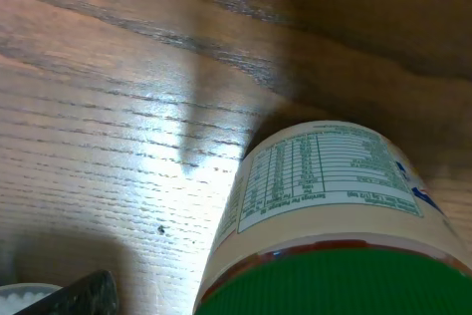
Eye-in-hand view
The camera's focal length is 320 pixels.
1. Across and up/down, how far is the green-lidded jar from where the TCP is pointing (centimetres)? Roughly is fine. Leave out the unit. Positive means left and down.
(-1, -3)
